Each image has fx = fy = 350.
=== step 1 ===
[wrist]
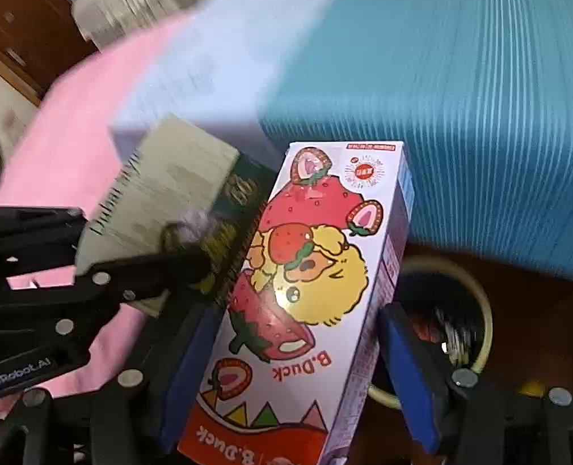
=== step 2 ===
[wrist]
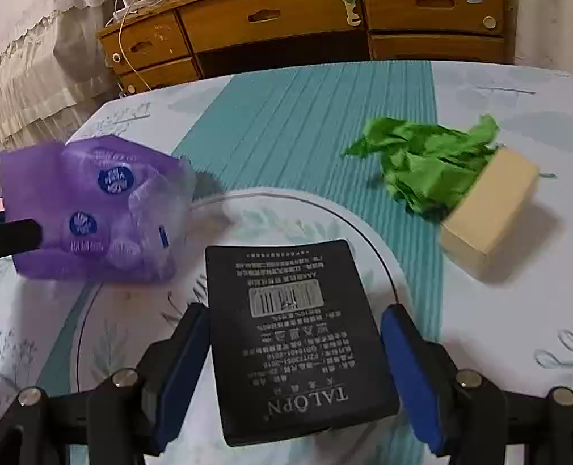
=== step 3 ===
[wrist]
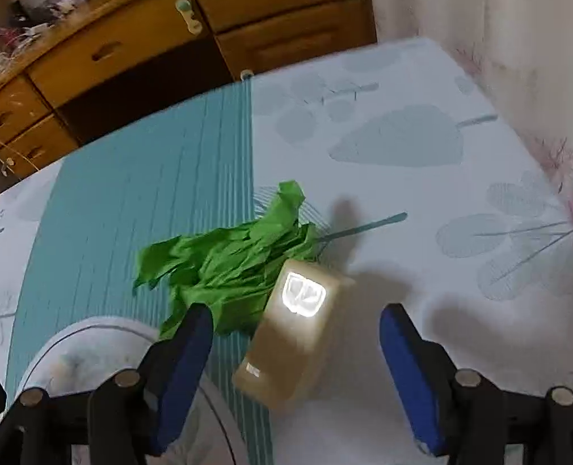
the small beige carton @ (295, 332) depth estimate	12 cm
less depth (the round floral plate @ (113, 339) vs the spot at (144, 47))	The round floral plate @ (113, 339)
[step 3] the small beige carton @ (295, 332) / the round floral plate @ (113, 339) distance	13 cm
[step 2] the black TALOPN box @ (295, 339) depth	11 cm
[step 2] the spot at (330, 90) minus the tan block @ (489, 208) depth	17 cm
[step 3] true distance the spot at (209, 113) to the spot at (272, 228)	18 cm
